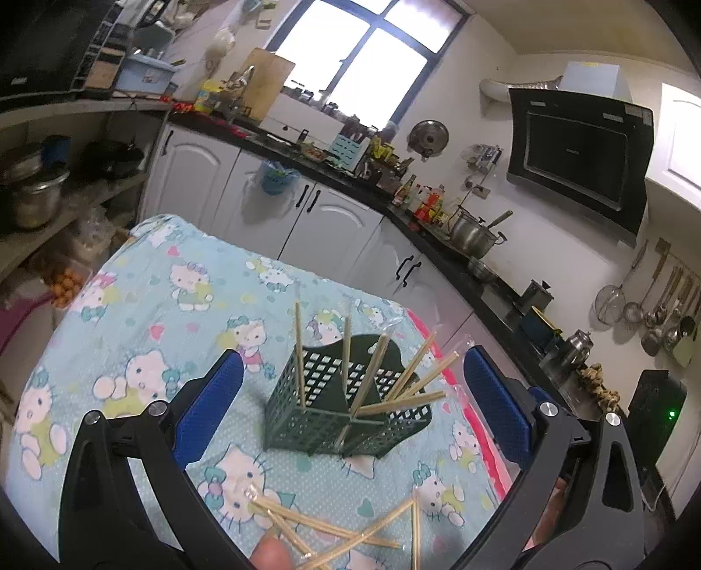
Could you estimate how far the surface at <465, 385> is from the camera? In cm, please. 70 cm
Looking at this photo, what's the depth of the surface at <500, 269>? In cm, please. 131 cm
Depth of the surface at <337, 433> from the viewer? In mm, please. 268 mm
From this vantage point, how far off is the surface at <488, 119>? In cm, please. 166 cm
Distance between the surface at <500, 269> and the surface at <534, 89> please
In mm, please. 1017 mm
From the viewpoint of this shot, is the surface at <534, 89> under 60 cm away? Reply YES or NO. NO
